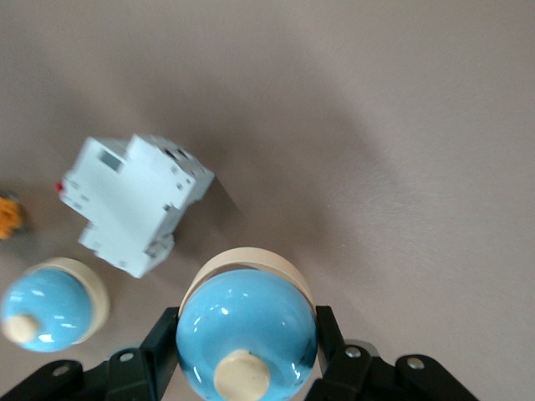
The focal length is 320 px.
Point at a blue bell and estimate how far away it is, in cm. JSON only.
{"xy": [247, 330], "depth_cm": 11.5}
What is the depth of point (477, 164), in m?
0.187
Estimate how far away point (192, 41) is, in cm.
19.9
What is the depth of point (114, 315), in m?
0.242
